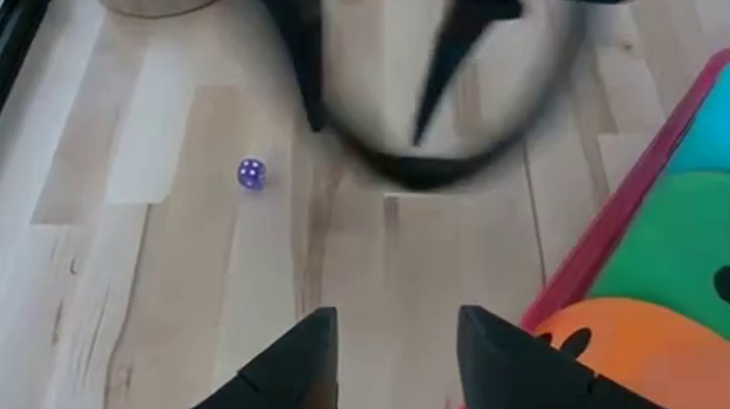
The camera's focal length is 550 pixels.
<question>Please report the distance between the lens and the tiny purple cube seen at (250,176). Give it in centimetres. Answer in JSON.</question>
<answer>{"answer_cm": 32.6}</answer>
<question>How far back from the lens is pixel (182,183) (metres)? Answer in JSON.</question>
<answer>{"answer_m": 0.338}</answer>
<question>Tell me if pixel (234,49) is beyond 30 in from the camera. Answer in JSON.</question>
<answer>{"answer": false}</answer>
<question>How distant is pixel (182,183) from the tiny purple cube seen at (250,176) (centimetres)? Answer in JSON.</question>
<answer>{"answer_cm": 4.8}</answer>
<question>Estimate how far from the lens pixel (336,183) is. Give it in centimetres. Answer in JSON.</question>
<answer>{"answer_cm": 33.2}</answer>
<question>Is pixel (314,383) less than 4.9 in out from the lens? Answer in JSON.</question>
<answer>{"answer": true}</answer>
